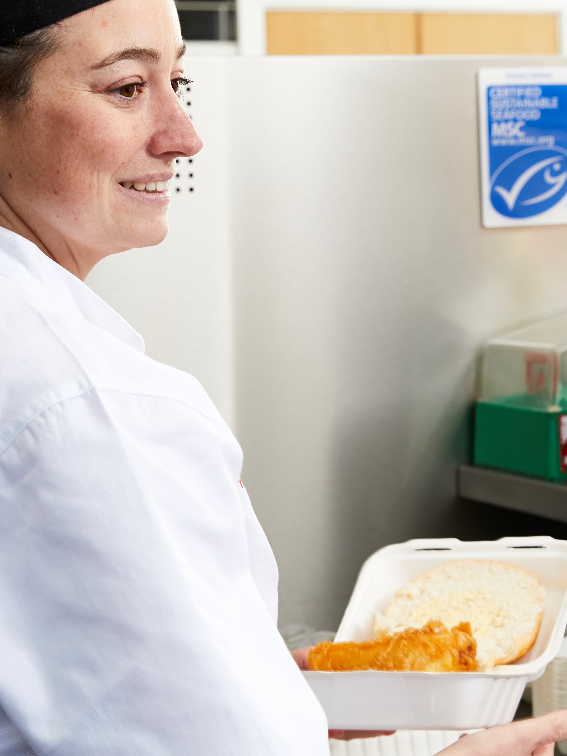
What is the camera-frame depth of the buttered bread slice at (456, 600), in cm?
98.7
